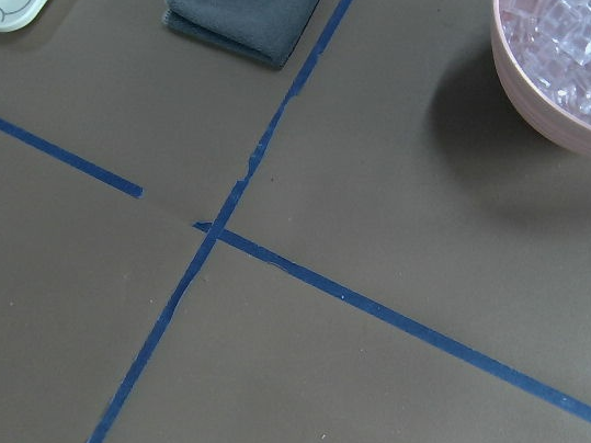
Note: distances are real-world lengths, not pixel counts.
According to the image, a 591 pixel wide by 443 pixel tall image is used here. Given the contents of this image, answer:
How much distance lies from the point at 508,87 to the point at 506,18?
0.189 feet

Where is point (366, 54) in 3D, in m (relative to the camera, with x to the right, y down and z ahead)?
(0.060, -0.141, 0.423)

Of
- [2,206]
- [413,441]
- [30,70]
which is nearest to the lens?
[413,441]

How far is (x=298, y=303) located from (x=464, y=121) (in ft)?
0.633

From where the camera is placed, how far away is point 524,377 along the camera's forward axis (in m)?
0.344

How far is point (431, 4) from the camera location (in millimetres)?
428

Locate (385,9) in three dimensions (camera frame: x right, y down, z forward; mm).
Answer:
(77, -183, 433)

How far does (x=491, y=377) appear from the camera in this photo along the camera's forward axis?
1.138 ft

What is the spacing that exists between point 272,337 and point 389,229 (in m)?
0.118

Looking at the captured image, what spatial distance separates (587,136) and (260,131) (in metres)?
0.237

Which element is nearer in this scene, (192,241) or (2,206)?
(192,241)

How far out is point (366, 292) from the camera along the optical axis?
372mm

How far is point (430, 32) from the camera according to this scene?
0.421 m

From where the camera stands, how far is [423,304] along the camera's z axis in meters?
0.365

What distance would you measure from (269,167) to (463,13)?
0.687 ft

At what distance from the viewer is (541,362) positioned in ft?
1.133

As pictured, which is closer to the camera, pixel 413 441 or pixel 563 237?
pixel 413 441

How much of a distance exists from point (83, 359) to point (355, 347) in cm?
20.4

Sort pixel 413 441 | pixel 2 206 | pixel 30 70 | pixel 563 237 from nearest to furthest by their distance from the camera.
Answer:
pixel 413 441, pixel 563 237, pixel 2 206, pixel 30 70

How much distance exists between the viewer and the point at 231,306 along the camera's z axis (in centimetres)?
38.2

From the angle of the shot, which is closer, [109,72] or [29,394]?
[29,394]

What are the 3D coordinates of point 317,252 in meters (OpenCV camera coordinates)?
(0.017, 0.024, 0.385)

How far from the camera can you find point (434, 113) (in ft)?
1.319
